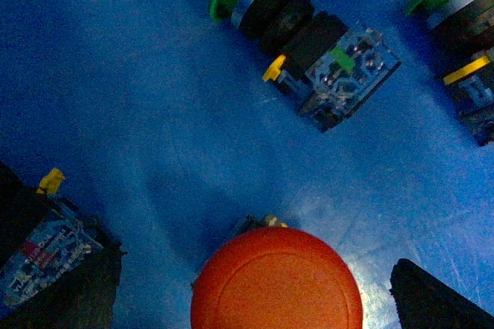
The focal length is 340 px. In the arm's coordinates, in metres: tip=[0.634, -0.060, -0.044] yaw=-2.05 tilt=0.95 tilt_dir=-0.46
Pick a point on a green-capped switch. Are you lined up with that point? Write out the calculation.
Green-capped switch: pixel (21, 232)
Spot straight below the gripper: (255, 257)
Offset right in the image: about -0.082 m
Offset up in the image: about 0.009 m
Image right, in the arm's axes = (cos(yaw), sin(yaw)) = (cos(-2.05), sin(-2.05)) = (-0.461, -0.887)
Image up, in the arm's axes = (-sin(yaw), cos(yaw)) = (0.887, -0.461)
Move = offset right * image right + offset up * image up = -0.082 * (-0.461, -0.887) + 0.009 * (0.887, -0.461) = (0.046, 0.069) m
New position = tip + move = (0.634, -0.060) + (0.046, 0.069) = (0.680, 0.009) m
Length of the move = sqrt(0.046^2 + 0.069^2) = 0.083 m
Lined up (within 0.02 m)? 0.083 >= 0.02, so no
